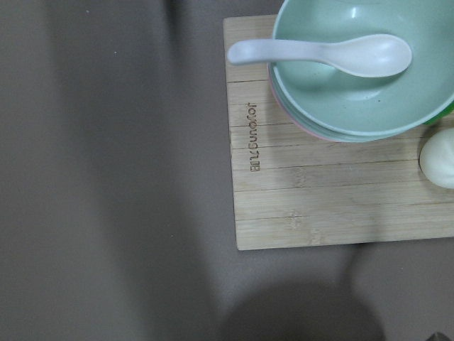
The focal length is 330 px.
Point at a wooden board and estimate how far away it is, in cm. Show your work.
Pixel: (317, 192)
Edges: (231, 156), (423, 145)
Apparent size = √((423 − 231)² + (156 − 145)²) = 192 px
True size ≈ 19.9 cm
Distance = focal length × true size ÷ apparent size = 330 × 19.9 ÷ 192 = 34.2 cm
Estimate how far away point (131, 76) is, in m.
0.347
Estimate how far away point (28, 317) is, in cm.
37.3
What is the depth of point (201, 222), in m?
0.362
